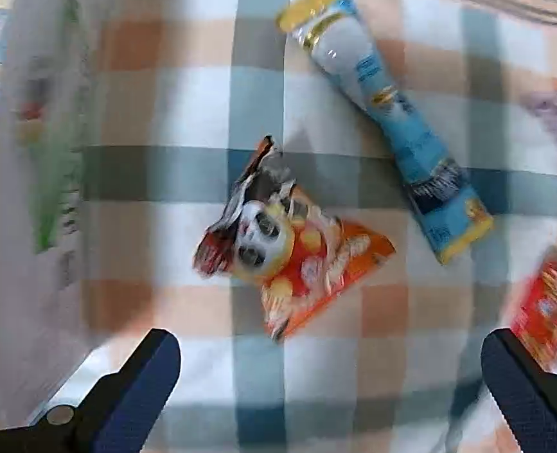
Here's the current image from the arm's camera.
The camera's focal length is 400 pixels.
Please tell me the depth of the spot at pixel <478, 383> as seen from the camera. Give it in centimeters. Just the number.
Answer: 23.1
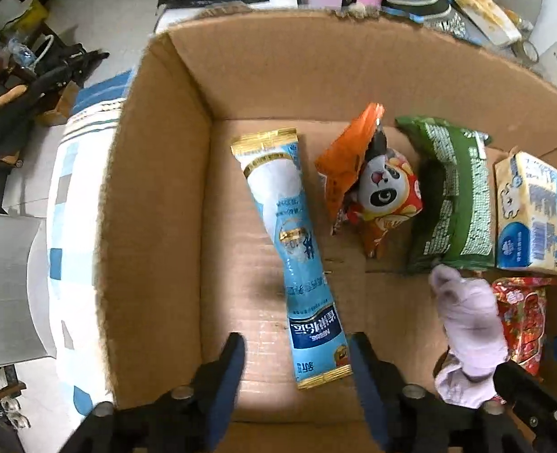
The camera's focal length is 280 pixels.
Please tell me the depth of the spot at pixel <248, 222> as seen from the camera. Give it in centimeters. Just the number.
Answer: 20.3
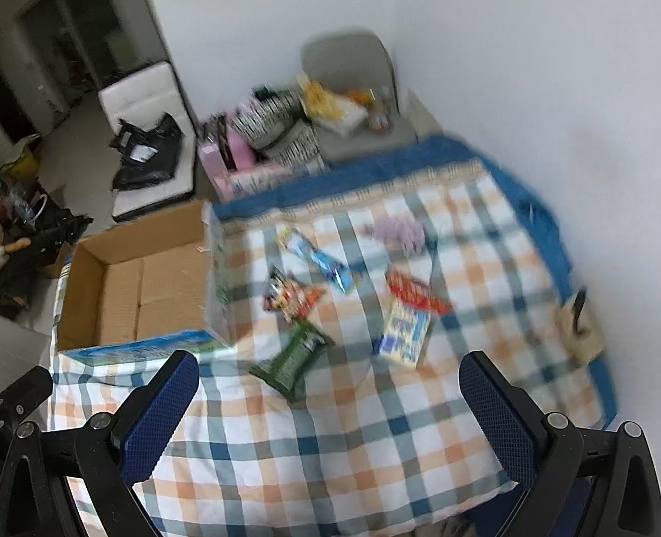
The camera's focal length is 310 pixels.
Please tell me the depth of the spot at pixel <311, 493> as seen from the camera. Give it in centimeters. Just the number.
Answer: 40.1
